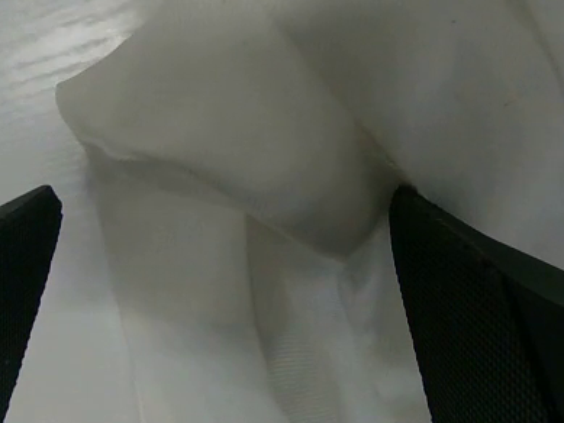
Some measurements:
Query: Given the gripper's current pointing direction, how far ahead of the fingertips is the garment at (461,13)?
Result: About 0.8 in.
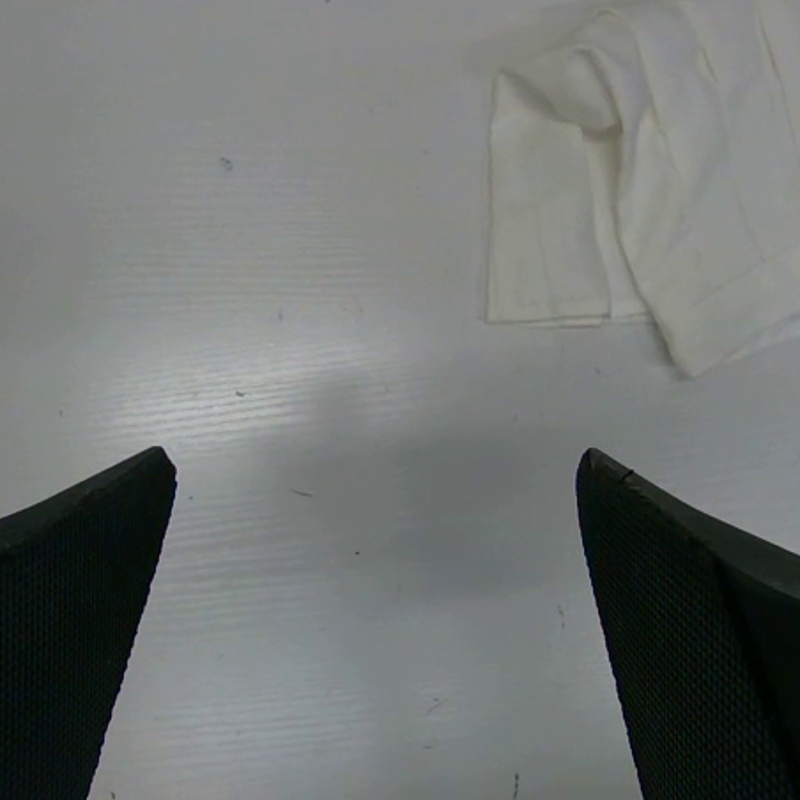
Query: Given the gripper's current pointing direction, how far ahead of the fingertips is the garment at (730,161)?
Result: About 9.8 in.
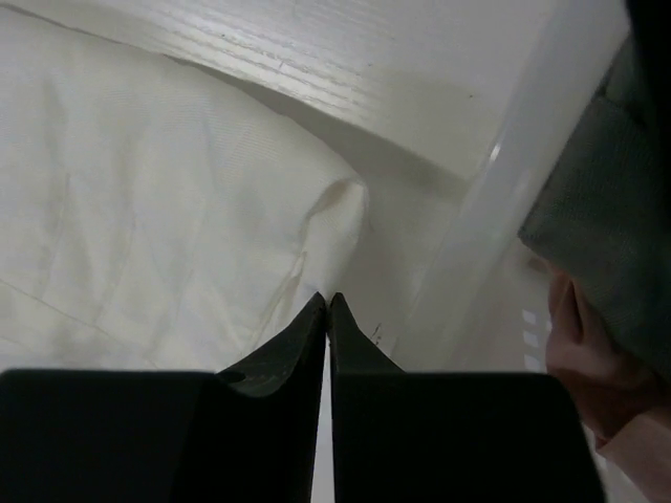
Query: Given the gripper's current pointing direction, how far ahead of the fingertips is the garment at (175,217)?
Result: About 2.2 in.
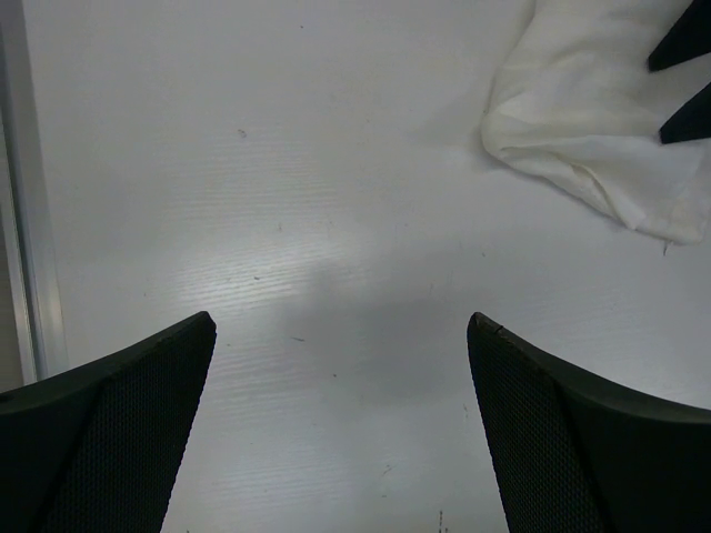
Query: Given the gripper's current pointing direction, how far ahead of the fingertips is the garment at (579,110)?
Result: About 10.2 in.
